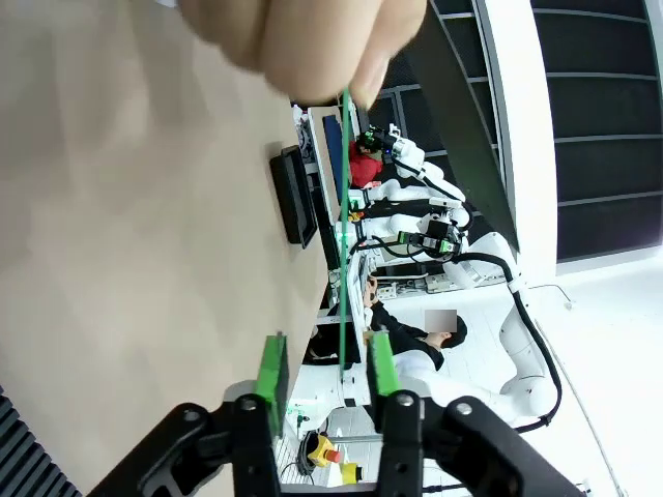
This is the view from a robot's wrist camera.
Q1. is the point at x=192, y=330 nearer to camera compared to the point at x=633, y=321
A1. yes

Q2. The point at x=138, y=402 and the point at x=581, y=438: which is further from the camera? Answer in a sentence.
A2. Between the point at x=138, y=402 and the point at x=581, y=438, the object deeper in the scene is the point at x=581, y=438.

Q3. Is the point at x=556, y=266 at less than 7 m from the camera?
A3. yes

